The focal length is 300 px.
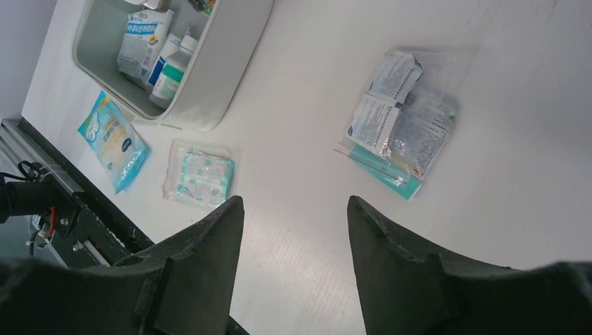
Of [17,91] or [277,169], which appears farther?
[17,91]

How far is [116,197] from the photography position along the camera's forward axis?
19.72 inches

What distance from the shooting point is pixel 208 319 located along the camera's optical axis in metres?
0.09

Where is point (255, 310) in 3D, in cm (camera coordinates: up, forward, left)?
(-17.4, 36.2, 5.3)

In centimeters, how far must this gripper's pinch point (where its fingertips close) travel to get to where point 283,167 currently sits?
21.1

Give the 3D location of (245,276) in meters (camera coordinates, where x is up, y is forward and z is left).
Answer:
(-0.135, 0.372, 0.066)

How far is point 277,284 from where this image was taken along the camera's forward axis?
1.152ft

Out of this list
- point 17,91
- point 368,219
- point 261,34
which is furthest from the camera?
point 17,91

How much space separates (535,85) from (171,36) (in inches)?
16.77

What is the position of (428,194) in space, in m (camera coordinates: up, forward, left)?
(-0.025, 0.285, -0.123)

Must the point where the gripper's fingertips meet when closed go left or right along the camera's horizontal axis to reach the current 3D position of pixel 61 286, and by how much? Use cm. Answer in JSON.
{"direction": "left", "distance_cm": 2.9}

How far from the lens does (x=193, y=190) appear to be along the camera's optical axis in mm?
419

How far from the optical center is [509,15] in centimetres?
26.6

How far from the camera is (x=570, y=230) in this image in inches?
9.28

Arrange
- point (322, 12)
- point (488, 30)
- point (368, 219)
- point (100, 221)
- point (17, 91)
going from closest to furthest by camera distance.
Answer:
1. point (368, 219)
2. point (488, 30)
3. point (322, 12)
4. point (100, 221)
5. point (17, 91)

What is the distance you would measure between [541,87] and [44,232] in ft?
2.58

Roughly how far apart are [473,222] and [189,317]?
0.27 metres

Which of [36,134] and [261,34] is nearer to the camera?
[261,34]

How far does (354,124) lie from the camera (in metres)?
0.31

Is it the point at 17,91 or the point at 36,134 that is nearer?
the point at 36,134

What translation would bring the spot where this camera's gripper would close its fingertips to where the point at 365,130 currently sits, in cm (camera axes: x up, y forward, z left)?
(5.5, 15.2, -6.9)

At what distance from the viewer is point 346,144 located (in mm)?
325

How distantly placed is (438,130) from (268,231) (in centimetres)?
21.7

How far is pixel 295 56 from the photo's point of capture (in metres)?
0.36

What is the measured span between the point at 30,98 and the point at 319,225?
74.7 cm

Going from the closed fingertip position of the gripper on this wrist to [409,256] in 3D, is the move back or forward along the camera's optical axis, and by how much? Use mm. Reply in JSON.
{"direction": "back", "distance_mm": 72}

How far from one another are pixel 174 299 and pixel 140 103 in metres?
0.39
